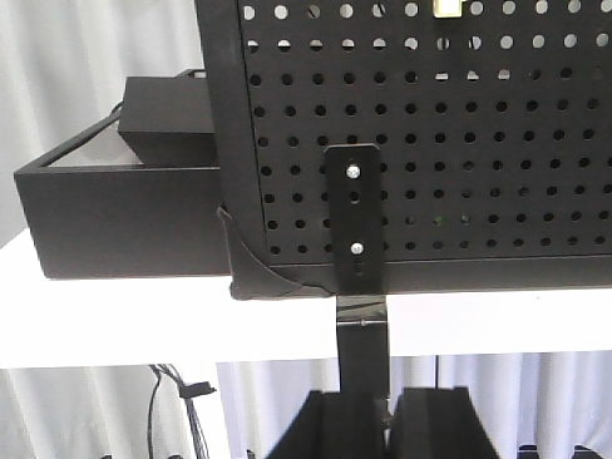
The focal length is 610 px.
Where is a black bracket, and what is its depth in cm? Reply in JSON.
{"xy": [353, 163], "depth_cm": 33.5}
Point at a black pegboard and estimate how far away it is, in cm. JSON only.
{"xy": [575, 128], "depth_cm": 33.2}
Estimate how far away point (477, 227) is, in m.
0.357
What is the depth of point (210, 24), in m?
0.304
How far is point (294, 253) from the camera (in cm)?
36.3
